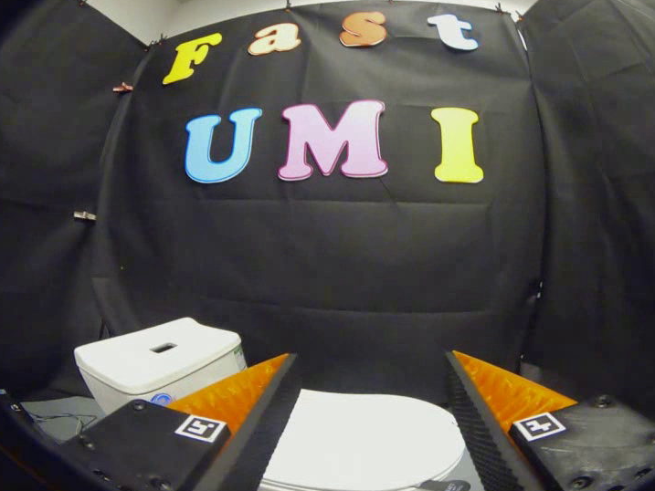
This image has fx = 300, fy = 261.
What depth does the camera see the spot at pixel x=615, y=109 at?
46.5 centimetres
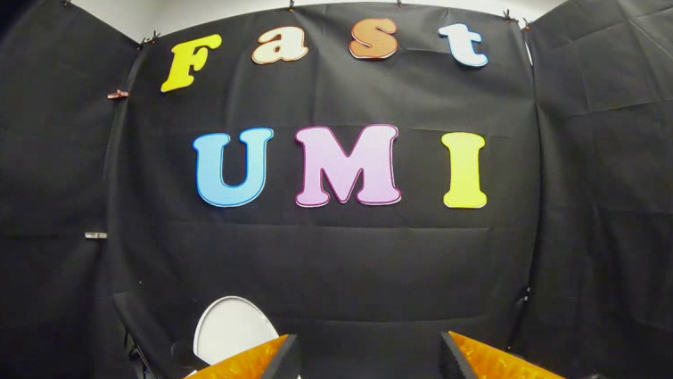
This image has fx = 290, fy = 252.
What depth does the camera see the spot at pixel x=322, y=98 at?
105.3 centimetres
